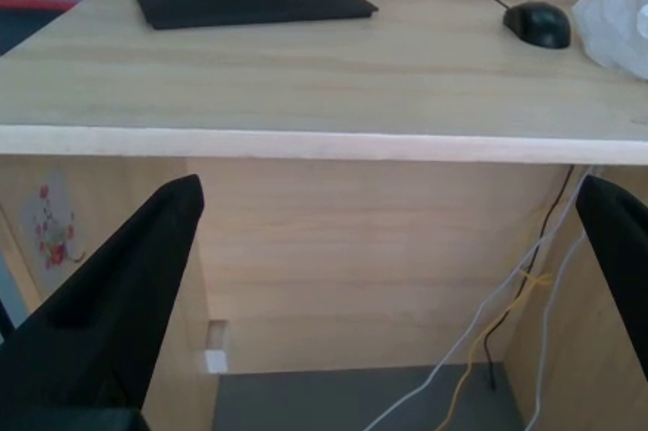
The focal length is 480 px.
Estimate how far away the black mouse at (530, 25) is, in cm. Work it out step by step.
Real size: about 6.5 cm
Edge pixels: (504, 25), (569, 25)
Size in the image = 569 - 504 = 65 px
Distance = focal length * real size / size in the image = 480 * 6.5 / 65 = 48.0 cm
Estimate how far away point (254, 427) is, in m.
1.112
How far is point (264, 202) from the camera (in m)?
0.884
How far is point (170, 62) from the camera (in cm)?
36.5
